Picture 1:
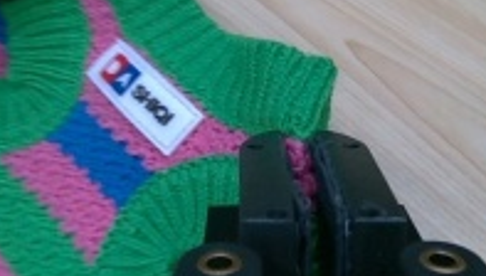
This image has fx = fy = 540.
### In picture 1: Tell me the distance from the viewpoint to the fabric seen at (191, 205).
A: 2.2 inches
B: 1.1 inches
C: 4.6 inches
C

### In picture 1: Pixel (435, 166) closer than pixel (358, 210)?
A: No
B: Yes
A

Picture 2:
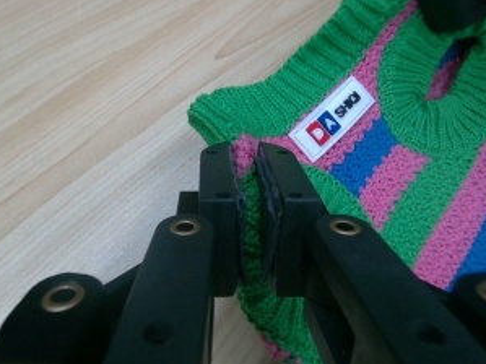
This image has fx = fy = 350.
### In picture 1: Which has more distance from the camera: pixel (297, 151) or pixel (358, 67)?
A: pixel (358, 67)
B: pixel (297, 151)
A

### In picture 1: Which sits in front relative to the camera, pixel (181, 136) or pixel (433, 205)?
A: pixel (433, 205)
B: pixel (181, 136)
B

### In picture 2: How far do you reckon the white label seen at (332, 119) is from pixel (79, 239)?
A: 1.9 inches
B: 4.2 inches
B

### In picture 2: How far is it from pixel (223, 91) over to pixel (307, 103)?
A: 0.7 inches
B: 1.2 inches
B

